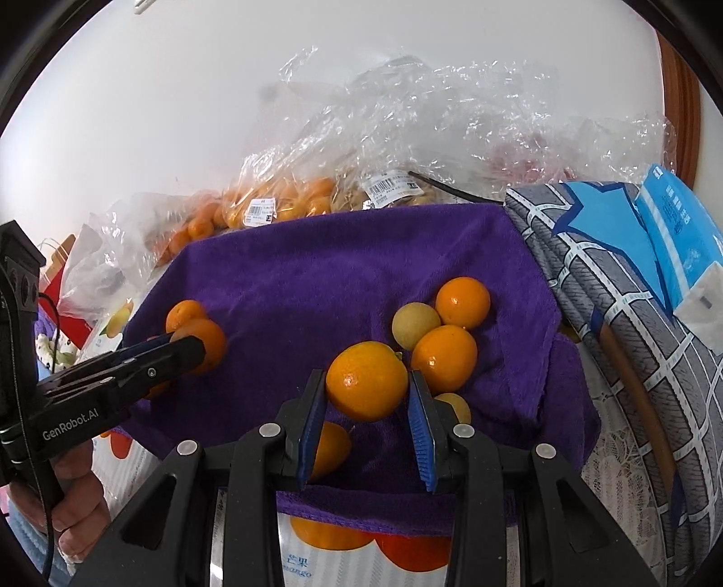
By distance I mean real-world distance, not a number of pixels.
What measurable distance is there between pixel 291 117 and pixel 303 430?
0.373 m

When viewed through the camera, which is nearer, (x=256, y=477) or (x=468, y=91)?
(x=256, y=477)

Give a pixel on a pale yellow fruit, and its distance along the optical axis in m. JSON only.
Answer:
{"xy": [415, 325], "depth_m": 0.147}

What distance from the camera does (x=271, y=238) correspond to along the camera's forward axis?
0.809 feet

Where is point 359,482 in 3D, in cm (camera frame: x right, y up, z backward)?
(-0.4, -8.3, -11.4)

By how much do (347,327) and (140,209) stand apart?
324 mm

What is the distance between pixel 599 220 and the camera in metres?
0.148

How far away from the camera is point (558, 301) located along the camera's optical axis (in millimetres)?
155

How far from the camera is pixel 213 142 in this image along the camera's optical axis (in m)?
0.334

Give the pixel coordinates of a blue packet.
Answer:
(683,244)

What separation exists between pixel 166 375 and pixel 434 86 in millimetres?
368

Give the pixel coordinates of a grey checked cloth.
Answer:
(633, 307)

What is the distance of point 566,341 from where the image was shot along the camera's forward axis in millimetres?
104

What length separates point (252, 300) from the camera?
0.224 meters

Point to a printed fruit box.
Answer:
[362,556]

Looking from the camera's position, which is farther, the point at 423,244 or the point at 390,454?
the point at 423,244

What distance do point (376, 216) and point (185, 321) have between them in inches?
6.95

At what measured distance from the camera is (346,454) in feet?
0.380

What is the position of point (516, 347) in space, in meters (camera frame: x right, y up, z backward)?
(0.079, -0.021, -0.131)

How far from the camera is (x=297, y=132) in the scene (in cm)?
30.5

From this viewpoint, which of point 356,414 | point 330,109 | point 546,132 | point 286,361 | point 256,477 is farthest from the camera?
point 330,109
